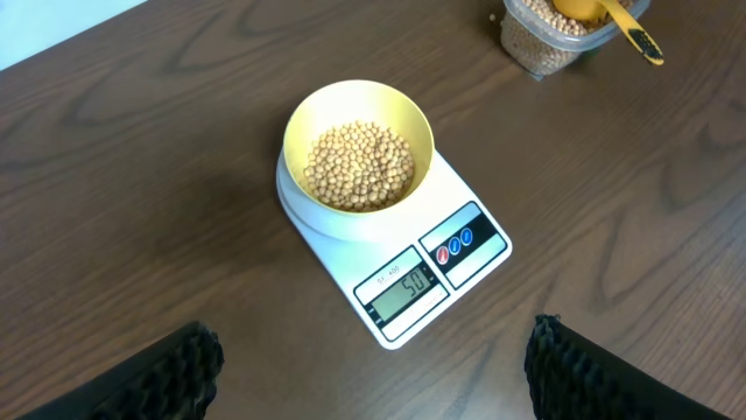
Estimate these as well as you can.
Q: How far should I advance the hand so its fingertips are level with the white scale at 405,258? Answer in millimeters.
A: Approx. 212mm.
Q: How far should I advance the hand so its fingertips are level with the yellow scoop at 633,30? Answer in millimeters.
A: Approx. 332mm.
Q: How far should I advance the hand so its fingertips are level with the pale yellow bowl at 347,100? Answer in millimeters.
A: Approx. 270mm.
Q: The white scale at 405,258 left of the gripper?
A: No
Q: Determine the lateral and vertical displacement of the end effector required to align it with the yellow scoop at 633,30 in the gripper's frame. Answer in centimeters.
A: Move the gripper 24.8cm to the right and 6.9cm up.
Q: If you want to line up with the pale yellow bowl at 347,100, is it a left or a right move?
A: Left, judging by the image.
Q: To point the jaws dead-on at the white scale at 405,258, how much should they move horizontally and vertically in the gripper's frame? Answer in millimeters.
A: The in-plane displacement from the gripper axis to the white scale at 405,258 amounts to 25mm to the right and 113mm down.
